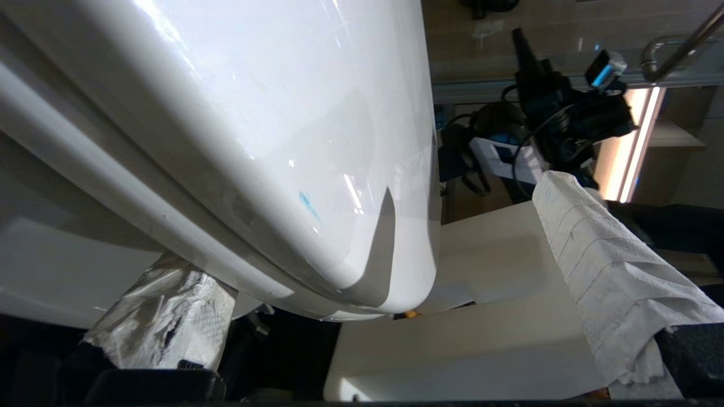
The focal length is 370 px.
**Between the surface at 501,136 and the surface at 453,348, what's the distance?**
Estimated: 35.5 centimeters.

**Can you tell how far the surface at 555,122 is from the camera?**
It's about 52.0 centimeters away.

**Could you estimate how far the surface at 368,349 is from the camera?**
33.5 centimeters, roughly.

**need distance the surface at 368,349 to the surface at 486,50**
About 146.4 centimeters, straight-line.

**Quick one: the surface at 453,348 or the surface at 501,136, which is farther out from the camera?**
The surface at 501,136, by depth.

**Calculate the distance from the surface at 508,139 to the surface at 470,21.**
Close to 113.3 centimeters.

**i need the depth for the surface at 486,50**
That's 147.4 centimeters.

